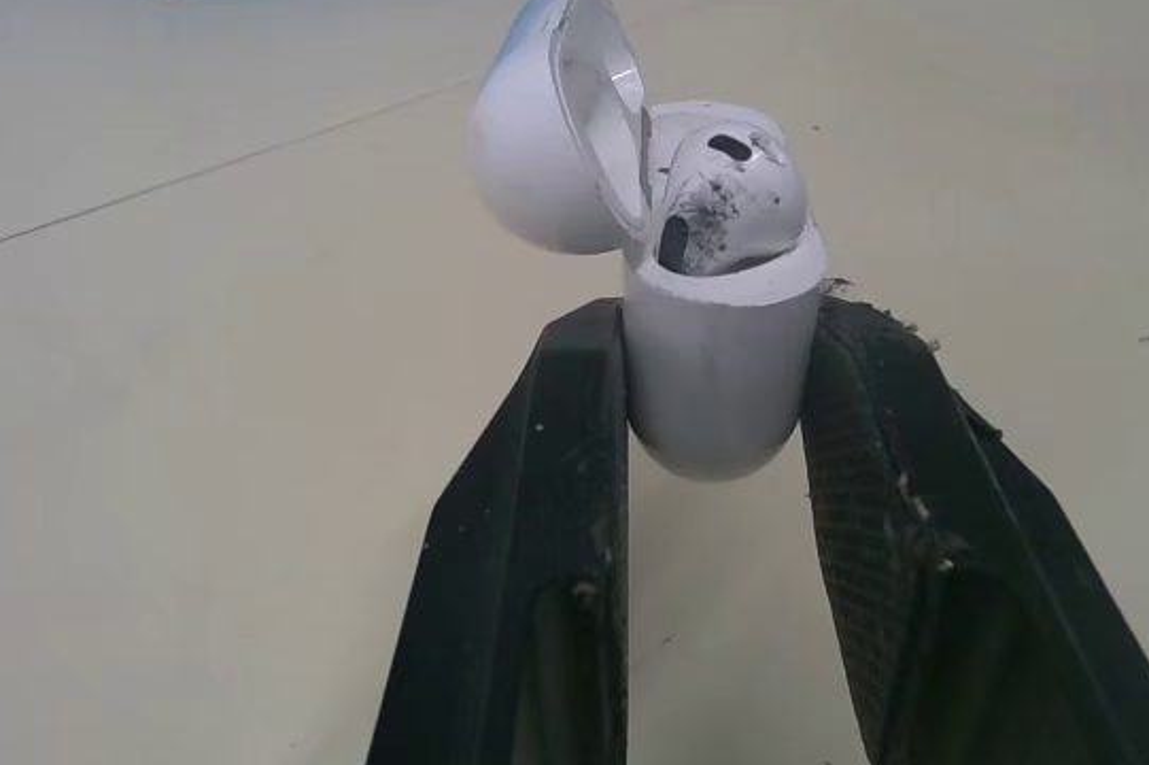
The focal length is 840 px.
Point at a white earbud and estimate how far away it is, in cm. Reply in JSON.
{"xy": [733, 213], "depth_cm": 7.6}
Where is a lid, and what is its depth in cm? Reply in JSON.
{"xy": [557, 139], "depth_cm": 7.5}
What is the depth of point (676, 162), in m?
0.080
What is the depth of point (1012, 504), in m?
0.063
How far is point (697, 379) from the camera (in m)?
0.079
